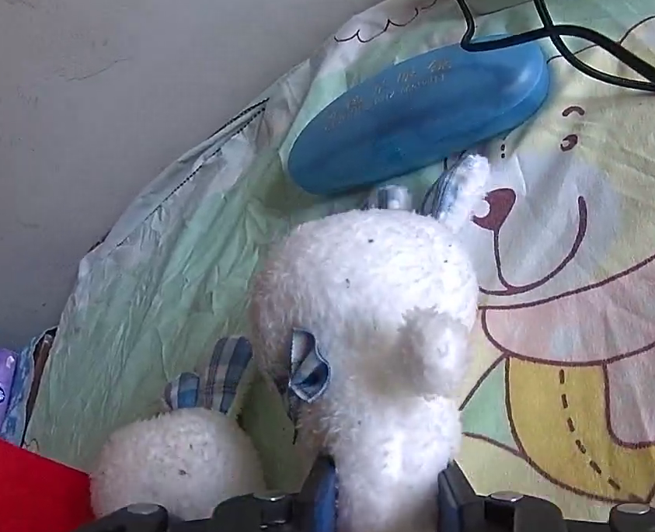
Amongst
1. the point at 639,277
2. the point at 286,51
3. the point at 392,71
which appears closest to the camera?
the point at 639,277

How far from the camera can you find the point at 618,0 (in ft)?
0.785

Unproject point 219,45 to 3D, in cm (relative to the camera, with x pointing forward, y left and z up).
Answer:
(46.2, 9.4, 18.8)

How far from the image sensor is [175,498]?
0.663 ft

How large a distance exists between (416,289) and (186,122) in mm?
451

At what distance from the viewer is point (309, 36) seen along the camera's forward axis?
447 mm

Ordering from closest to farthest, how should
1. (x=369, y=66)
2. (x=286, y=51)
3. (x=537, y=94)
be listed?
(x=537, y=94) → (x=369, y=66) → (x=286, y=51)

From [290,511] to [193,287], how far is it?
0.316 meters

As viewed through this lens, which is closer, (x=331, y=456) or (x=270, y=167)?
(x=331, y=456)

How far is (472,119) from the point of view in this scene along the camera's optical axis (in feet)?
0.821

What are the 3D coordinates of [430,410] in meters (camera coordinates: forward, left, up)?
(0.122, -0.022, -0.031)

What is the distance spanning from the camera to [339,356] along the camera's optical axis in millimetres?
131

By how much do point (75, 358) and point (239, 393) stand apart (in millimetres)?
328

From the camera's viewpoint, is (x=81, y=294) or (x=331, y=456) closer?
(x=331, y=456)

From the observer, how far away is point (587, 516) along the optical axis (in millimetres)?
143

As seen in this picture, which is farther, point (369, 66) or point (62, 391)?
point (62, 391)

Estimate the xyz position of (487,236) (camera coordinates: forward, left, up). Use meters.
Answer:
(0.229, -0.064, 0.013)

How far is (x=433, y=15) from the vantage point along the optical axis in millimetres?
348

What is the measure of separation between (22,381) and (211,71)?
0.497m

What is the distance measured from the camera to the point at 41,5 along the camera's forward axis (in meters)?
0.429

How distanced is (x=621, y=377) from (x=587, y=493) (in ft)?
0.123

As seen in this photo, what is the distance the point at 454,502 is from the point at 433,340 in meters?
0.034

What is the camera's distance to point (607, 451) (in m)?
0.149
